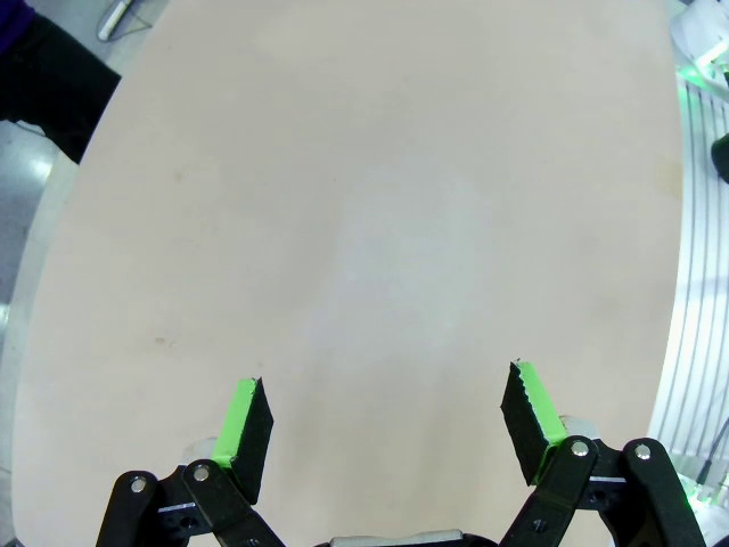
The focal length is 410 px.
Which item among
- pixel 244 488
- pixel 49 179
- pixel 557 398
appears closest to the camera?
pixel 244 488

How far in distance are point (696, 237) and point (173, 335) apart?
0.67 m

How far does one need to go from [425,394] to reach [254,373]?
5.35 inches

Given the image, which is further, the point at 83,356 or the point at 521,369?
the point at 83,356

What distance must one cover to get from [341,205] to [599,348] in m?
0.25

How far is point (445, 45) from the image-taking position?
35.6cm

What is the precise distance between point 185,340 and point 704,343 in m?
0.64

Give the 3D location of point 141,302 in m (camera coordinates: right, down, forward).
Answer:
(-0.197, 0.020, 0.331)

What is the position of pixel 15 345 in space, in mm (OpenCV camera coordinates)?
(-1389, 264, 1209)

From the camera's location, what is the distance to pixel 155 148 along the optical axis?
0.35m

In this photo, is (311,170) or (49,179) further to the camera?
(49,179)

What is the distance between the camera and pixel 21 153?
134.1 centimetres

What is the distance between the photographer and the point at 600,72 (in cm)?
34.5

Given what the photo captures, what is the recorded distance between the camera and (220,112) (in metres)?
0.36

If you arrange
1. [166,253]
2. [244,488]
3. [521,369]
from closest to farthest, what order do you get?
1. [244,488]
2. [521,369]
3. [166,253]

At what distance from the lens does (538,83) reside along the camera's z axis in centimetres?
34.5

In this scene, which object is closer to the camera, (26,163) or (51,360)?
(51,360)

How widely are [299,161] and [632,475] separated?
1.076 feet

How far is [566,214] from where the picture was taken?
324 mm

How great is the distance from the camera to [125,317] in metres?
0.33

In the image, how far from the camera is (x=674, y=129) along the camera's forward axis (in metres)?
0.33

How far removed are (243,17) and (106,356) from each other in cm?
37.5

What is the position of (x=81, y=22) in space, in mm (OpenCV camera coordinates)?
(-1440, -1310, 1445)
